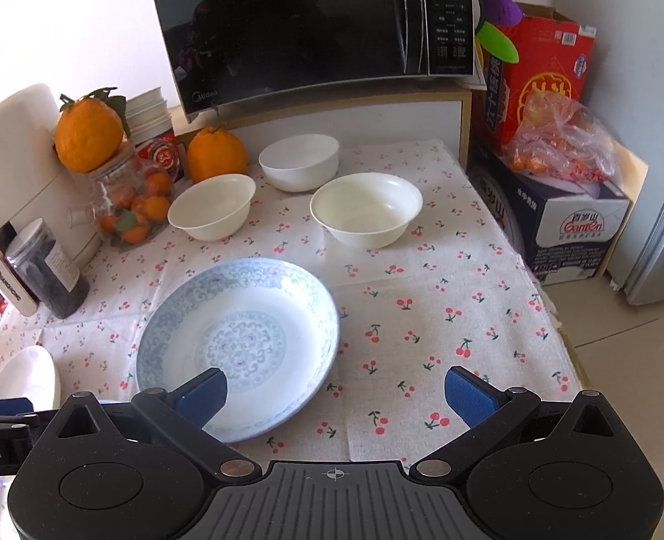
<question>distance camera the spot at pixel x=456, y=266
[A] 109.1 centimetres
[B] 15.7 centimetres
[C] 30.0 centimetres
[D] 57.2 centimetres</question>
<answer>C</answer>
<question>Is the separation between the spot at pixel x=225, y=223 and the camera under 60 centimetres?
[A] Yes
[B] No</question>
<answer>A</answer>
<question>What is the depth value of the spot at pixel x=251, y=297?
[A] 255.5 centimetres
[B] 29.7 centimetres
[C] 124.8 centimetres
[D] 60.9 centimetres</question>
<answer>B</answer>
